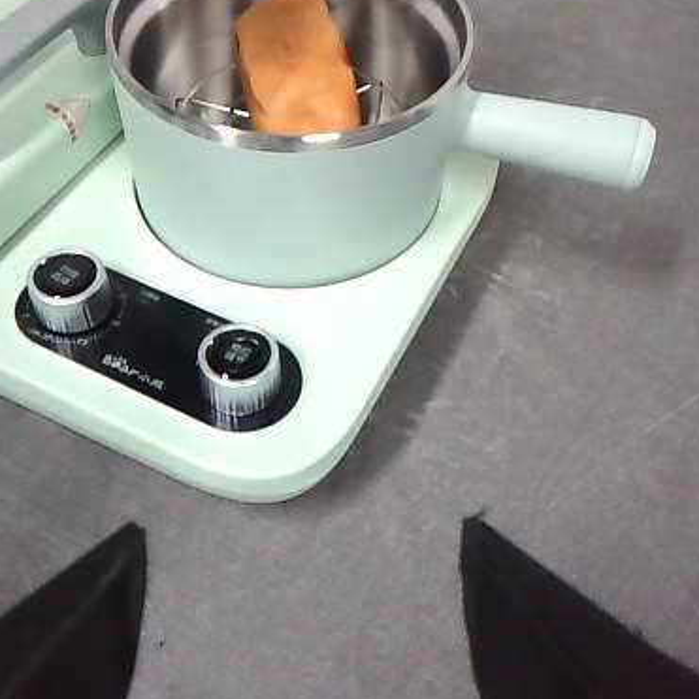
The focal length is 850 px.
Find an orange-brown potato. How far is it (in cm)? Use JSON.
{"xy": [294, 59], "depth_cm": 35.8}
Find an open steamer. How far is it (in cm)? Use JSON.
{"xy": [287, 179], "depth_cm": 33.4}
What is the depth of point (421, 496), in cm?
38.6
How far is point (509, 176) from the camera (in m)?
0.521
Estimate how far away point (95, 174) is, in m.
0.429
